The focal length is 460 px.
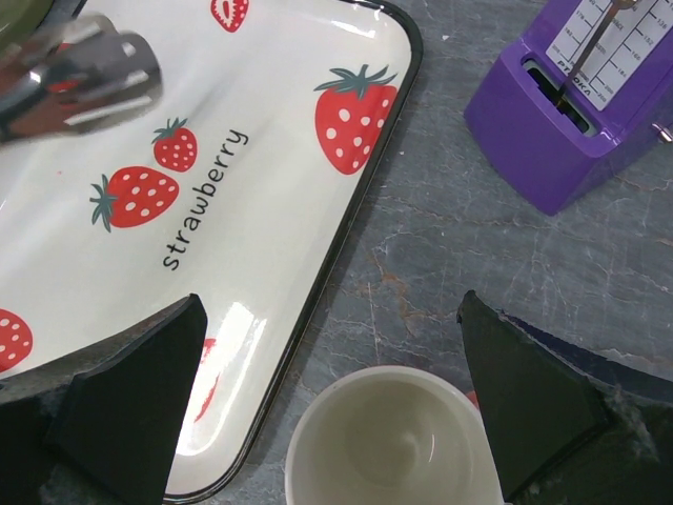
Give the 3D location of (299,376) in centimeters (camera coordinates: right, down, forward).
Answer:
(-2.3, 7.6, 28.0)

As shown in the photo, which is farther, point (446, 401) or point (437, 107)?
point (437, 107)

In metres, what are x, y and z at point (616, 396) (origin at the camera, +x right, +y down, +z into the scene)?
(0.043, 0.022, 0.069)

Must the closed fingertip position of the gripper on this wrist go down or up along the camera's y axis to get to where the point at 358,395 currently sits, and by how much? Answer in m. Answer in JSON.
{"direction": "down", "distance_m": 0.051}

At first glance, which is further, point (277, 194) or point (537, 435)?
point (277, 194)

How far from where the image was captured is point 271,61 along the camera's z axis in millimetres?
335

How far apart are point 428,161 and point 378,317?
0.110 m

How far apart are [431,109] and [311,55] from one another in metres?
0.097

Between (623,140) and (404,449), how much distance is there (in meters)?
0.203

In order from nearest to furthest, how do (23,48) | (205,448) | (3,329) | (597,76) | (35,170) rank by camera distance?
(597,76) < (205,448) < (3,329) < (35,170) < (23,48)

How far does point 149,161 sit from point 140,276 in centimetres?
8.4

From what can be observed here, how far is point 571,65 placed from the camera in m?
0.226

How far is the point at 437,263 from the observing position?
11.39 inches

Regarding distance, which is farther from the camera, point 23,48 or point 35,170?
point 23,48

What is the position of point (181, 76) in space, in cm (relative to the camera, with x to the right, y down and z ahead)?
(-11.6, -13.2, 34.0)

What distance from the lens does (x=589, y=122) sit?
236 millimetres

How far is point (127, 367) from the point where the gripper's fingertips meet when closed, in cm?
7.0

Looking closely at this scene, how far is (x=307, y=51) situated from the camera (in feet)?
1.094

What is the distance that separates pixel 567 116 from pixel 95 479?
0.851 feet

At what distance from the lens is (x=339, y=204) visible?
0.301 meters

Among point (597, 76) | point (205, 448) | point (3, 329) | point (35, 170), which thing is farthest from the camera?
point (35, 170)

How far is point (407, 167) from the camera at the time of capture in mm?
307

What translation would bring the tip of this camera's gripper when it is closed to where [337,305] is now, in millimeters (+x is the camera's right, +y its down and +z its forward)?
(2, 16, 139)

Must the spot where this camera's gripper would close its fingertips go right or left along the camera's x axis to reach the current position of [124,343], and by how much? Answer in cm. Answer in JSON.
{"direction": "left", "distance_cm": 4.5}

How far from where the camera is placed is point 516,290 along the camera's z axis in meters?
0.280

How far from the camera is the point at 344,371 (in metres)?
0.278

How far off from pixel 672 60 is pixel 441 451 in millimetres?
220
